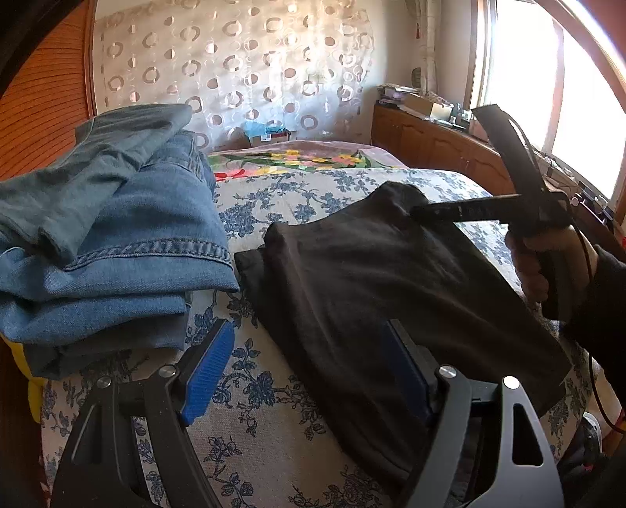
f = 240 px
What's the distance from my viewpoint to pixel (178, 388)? It's 6.4 centimetres away.
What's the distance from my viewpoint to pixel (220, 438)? It's 10.2 centimetres away.
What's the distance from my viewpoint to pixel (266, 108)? It's 162.0 centimetres away.
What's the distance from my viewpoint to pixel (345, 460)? It's 9.7 centimetres away.
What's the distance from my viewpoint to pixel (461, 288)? It's 17.3 centimetres away.
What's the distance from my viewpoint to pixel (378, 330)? It's 15.1 centimetres away.
